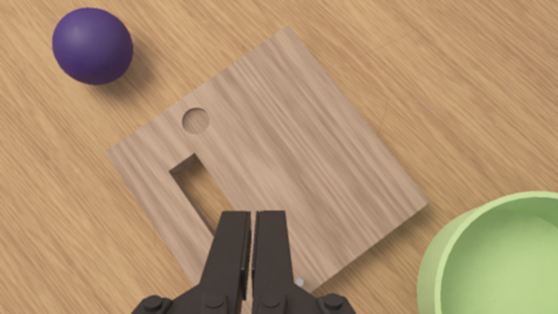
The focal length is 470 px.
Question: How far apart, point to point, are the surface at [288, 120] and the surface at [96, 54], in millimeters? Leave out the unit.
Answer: 142

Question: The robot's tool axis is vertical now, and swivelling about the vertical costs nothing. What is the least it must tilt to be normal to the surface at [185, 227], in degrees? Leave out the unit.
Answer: 0

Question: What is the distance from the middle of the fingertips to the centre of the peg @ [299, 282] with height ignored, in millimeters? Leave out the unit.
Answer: 31

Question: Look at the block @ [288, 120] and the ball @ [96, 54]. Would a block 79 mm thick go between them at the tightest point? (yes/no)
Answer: no

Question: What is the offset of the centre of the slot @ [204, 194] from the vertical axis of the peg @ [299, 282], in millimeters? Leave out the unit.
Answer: 88

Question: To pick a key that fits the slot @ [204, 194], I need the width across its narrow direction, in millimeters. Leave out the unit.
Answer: 23

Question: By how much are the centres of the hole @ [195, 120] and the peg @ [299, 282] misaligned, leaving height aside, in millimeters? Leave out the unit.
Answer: 134

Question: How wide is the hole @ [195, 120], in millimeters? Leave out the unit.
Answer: 20

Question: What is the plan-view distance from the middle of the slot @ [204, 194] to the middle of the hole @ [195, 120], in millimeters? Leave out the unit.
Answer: 54

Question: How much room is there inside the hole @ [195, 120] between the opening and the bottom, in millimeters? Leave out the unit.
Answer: 5

